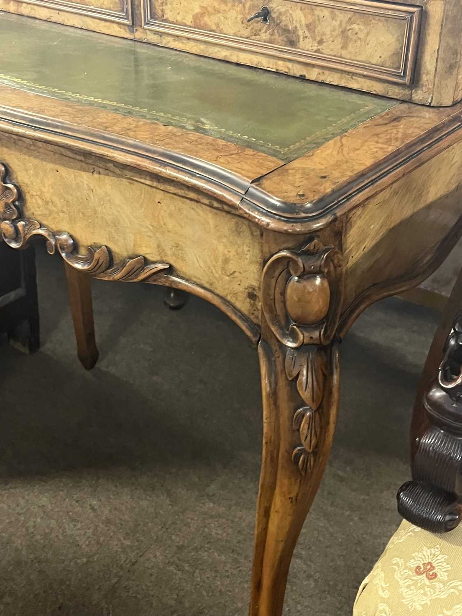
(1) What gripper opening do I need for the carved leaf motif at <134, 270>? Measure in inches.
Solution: 1.1 in
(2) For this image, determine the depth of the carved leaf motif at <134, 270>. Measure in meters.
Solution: 1.200 m
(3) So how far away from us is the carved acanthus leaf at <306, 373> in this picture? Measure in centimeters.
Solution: 109.5 cm
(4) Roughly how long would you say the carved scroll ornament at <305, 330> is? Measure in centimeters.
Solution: 23.7 cm
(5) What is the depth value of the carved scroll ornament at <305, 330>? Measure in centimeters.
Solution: 107.7 cm
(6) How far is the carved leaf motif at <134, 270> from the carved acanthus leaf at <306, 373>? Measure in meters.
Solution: 0.250 m
